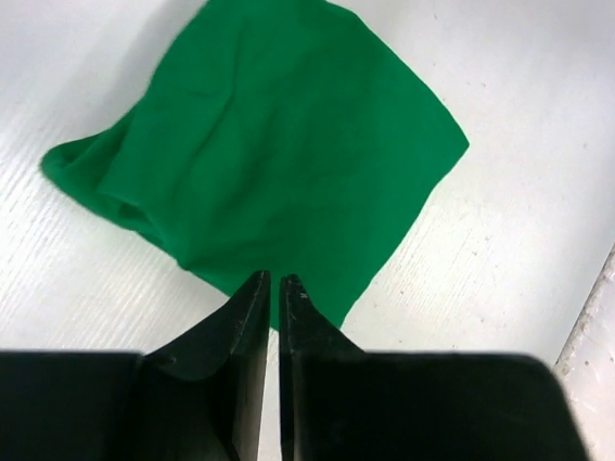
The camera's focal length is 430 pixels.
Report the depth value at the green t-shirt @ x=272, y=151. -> Approximately 246 mm.
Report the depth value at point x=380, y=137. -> Approximately 264 mm.
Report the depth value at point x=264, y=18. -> Approximately 232 mm.
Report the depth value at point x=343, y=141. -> Approximately 257 mm.
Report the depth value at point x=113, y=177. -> Approximately 211 mm.
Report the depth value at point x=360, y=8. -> Approximately 303 mm.
